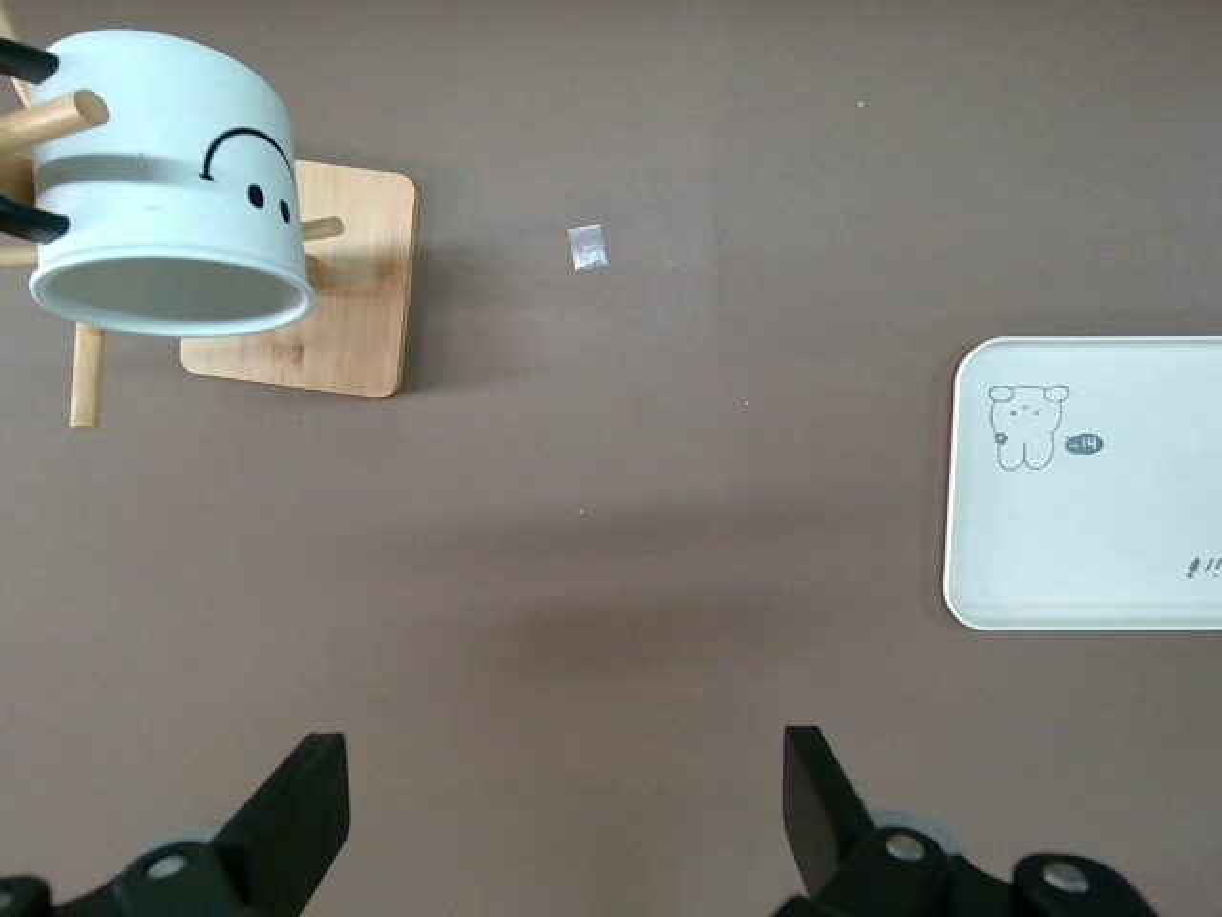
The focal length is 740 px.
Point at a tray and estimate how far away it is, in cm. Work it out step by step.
Position in the image: (1083, 516)
Opposite edges: (1082, 339), (1082, 627)
Apparent size = 627 - 339 = 288 px
Physical size ~ 21.9 cm
Distance from the camera = focal length * physical size / apparent size = 740 * 21.9 / 288 = 56.3 cm
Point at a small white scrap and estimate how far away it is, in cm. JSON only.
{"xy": [587, 247], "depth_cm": 53.7}
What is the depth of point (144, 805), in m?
0.599
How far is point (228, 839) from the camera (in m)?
0.115
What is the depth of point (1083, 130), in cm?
52.1
